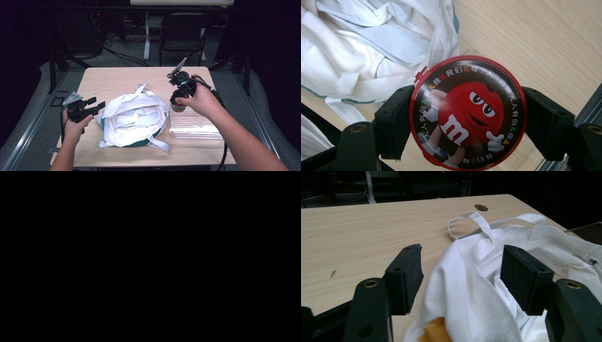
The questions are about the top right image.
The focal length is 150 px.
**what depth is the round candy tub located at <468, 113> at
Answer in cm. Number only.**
6.8

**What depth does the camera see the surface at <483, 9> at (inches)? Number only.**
12.8

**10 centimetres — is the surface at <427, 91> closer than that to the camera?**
yes

